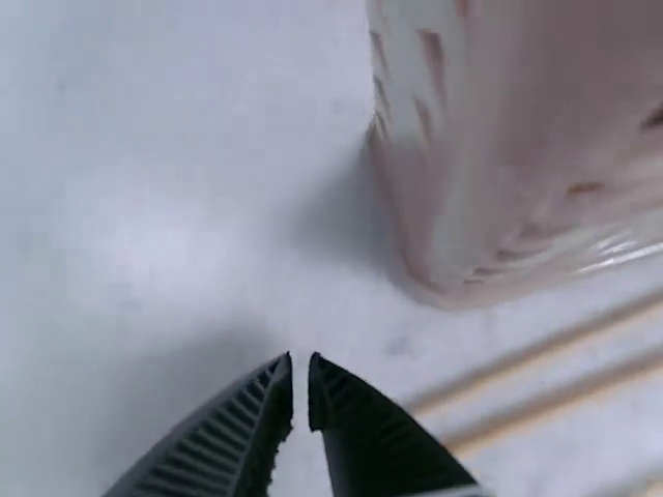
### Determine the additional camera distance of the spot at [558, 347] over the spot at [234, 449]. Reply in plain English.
From the viewpoint, the spot at [558, 347] is farther than the spot at [234, 449] by approximately 5.2 cm.

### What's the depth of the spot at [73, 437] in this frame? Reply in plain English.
Looking through the camera, the spot at [73, 437] is about 15.5 cm away.

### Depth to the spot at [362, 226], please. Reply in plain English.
The spot at [362, 226] sits 14.4 cm from the camera.

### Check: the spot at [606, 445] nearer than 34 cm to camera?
yes

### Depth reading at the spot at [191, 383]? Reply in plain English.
The camera depth at the spot at [191, 383] is 15.1 cm.

